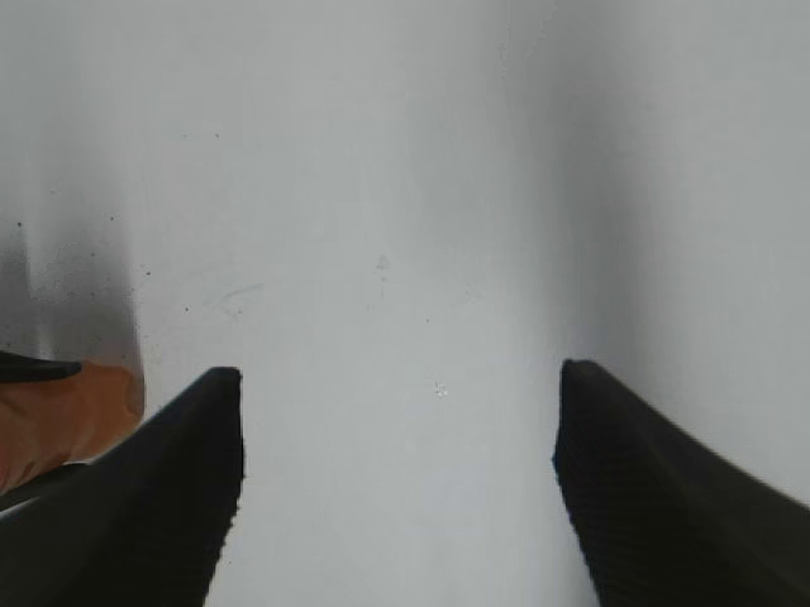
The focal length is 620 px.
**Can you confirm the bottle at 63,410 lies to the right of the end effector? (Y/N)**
N.

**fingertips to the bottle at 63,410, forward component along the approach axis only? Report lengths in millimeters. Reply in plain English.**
Only counting the approach direction, the bottle at 63,410 is forward of the fingertip plane by 198 mm.

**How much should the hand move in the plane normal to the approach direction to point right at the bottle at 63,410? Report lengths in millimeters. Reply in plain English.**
To line the gripper up with the bottle at 63,410 in its own frame, it should move 188 mm to the left and 140 mm down.

